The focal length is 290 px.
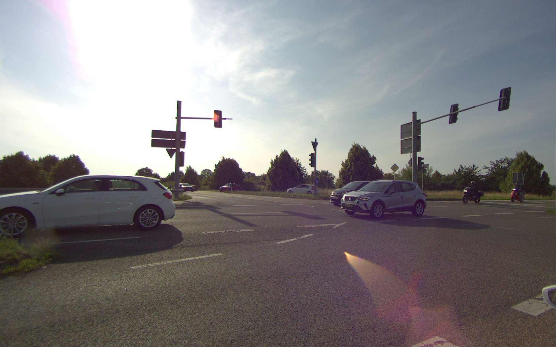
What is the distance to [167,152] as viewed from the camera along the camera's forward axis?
22.0 metres

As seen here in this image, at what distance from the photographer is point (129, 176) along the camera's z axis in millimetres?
7595

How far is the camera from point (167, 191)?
7951mm

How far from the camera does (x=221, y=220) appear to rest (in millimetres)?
9478

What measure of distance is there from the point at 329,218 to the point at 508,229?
572cm

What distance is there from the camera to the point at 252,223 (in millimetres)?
8978

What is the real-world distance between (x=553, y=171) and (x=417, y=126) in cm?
5308

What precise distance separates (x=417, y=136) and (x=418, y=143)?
639mm

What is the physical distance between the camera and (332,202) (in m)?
17.4

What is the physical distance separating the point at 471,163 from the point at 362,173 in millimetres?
39456

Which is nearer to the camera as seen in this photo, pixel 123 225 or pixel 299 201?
pixel 123 225

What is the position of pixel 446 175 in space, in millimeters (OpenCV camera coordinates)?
(38393, 40, 65749)

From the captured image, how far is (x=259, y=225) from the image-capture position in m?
8.65

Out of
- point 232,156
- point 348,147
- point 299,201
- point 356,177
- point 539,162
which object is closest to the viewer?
point 299,201

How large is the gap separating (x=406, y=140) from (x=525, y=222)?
15968mm

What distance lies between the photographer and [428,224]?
969 cm

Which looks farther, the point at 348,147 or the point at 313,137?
the point at 348,147

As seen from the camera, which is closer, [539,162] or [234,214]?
[234,214]

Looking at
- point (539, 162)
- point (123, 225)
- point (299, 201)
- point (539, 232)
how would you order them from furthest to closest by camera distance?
point (539, 162) → point (299, 201) → point (539, 232) → point (123, 225)

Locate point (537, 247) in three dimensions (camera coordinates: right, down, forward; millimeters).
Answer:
(6050, 1625, 6699)

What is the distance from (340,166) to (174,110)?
94.2 feet

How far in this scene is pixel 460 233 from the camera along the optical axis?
813 cm

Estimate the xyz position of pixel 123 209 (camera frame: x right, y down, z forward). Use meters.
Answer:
(-4.03, 0.85, 7.32)
